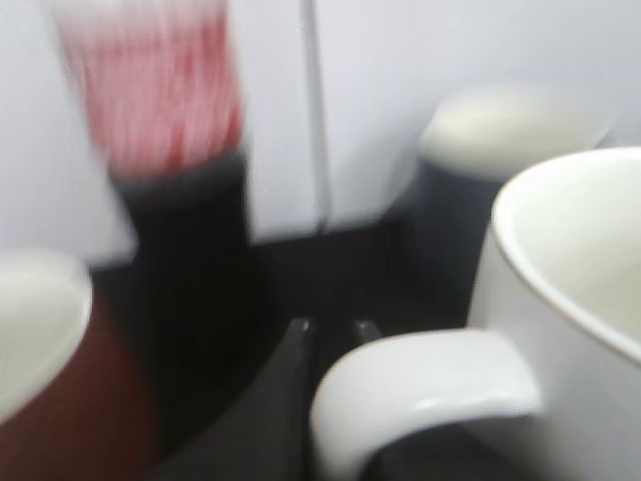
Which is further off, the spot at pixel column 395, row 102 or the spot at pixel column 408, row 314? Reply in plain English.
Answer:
For the spot at pixel column 395, row 102 versus the spot at pixel column 408, row 314, the deeper object is the spot at pixel column 395, row 102.
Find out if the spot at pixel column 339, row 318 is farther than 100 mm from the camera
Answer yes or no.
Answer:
Yes.
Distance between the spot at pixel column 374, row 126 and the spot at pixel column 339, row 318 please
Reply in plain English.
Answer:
The 3D distance between the spot at pixel column 374, row 126 and the spot at pixel column 339, row 318 comes to 112 mm.
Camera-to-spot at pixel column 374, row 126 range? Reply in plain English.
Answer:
From the viewpoint of this photo, the spot at pixel column 374, row 126 is 277 mm away.
